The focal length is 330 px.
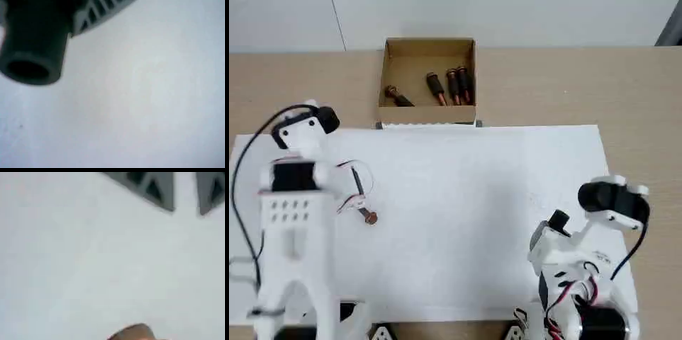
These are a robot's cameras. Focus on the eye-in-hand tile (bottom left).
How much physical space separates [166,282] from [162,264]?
0.014 meters

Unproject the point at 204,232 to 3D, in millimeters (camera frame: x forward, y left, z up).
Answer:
(218, -58, 15)

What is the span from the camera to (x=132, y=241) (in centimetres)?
21.6

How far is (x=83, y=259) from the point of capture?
217 mm

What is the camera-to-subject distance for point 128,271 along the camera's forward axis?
0.733 ft

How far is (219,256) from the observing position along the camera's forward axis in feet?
0.739

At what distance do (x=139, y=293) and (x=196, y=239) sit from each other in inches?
2.06

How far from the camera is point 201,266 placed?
227mm

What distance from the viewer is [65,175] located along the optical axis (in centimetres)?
19.6

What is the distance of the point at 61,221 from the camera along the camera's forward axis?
0.675 feet

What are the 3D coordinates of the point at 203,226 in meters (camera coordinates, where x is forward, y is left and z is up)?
(0.216, -0.057, 0.018)

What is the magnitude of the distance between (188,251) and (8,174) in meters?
0.124

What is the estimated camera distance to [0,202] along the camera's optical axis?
19.8 centimetres

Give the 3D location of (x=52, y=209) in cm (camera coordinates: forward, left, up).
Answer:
(20.3, 3.8, 2.9)

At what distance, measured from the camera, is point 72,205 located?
203 millimetres
